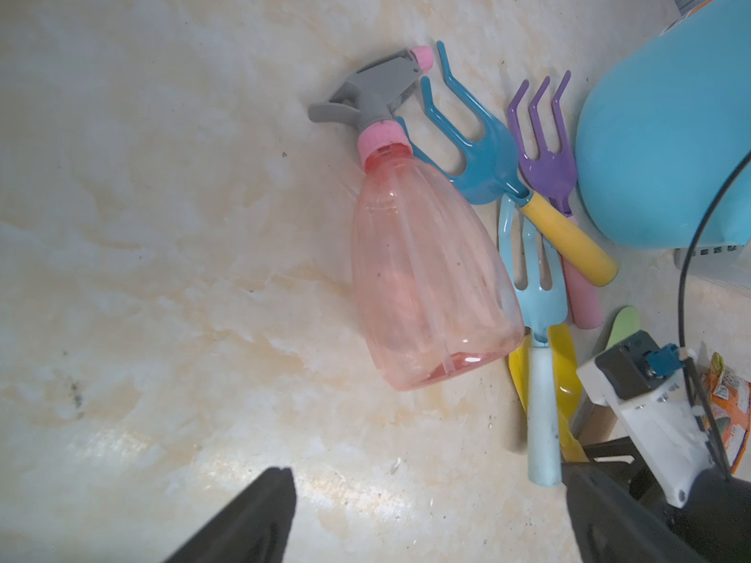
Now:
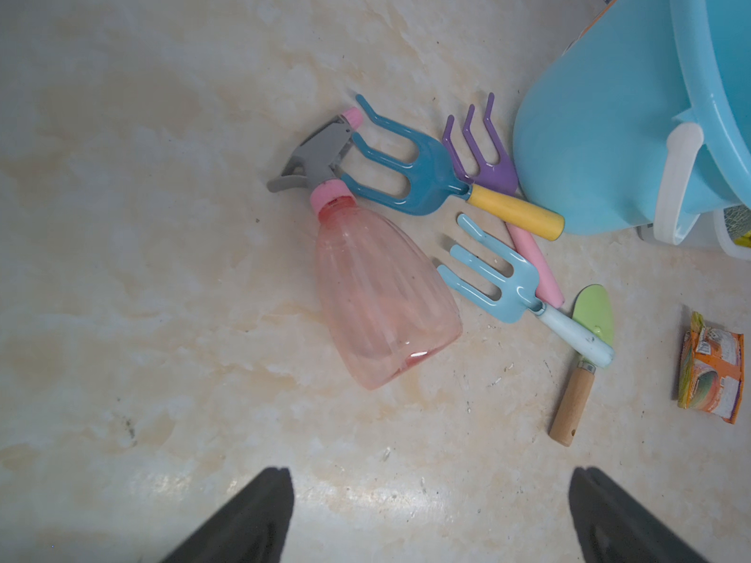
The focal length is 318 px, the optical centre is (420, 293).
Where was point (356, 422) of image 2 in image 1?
[366, 423]
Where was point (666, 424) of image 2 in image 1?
hidden
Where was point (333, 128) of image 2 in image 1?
[398, 63]
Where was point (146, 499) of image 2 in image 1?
[86, 493]
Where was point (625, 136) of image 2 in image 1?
[741, 137]
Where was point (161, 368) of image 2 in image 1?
[132, 320]
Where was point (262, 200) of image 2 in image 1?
[295, 130]
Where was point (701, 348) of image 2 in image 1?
[718, 391]
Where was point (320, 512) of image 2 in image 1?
[310, 528]
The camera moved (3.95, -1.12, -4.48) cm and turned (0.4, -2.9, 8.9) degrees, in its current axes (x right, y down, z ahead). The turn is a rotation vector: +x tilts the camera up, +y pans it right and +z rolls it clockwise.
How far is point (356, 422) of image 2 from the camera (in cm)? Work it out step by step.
Same point in image 1: (366, 423)
Lens distortion: small, but non-square pixels can throw off triangulation
Depth ≈ 25.4 cm
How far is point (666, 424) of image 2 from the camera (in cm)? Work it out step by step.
Same point in image 1: hidden, so can't triangulate
Depth ≈ 44.4 cm
